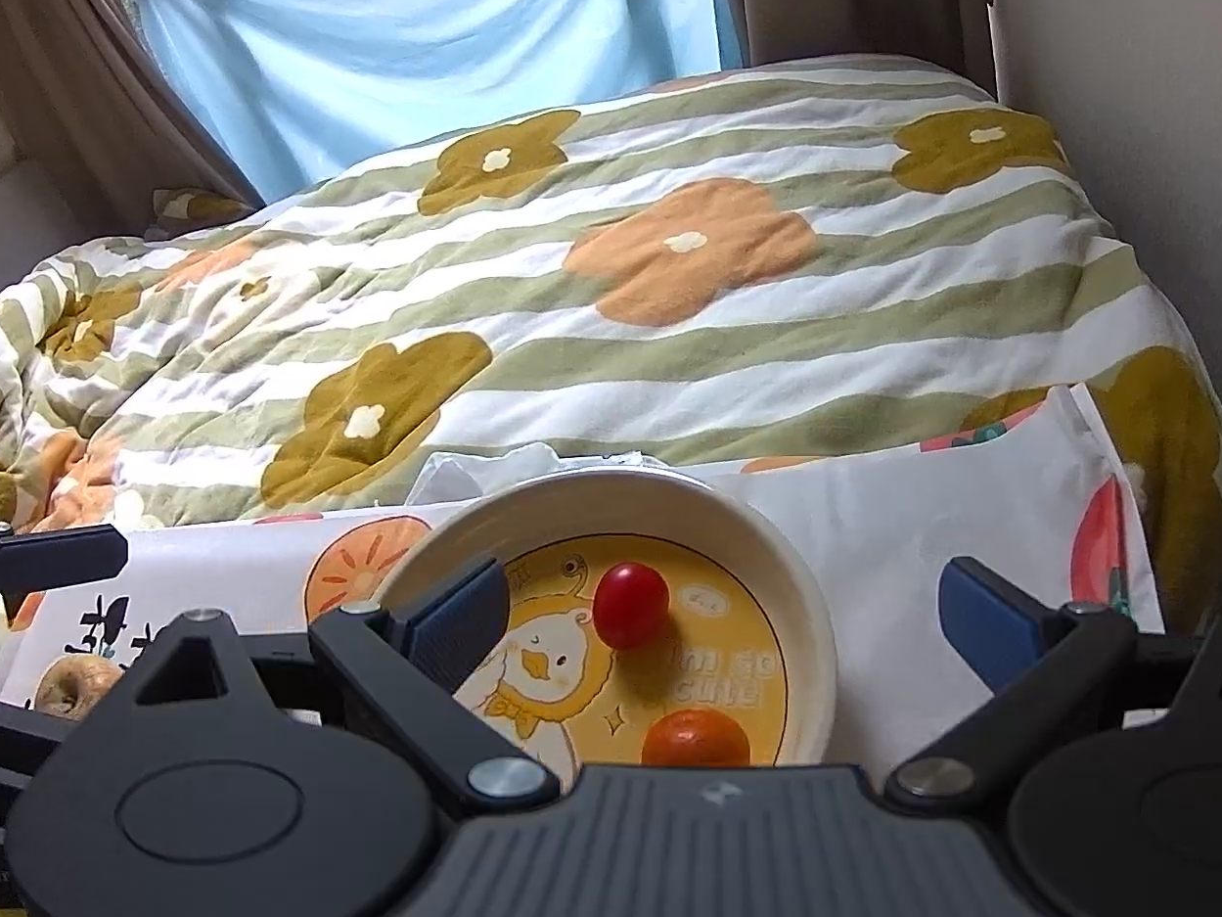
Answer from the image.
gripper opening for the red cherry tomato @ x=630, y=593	3.0 centimeters
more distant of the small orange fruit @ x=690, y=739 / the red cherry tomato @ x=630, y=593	the red cherry tomato
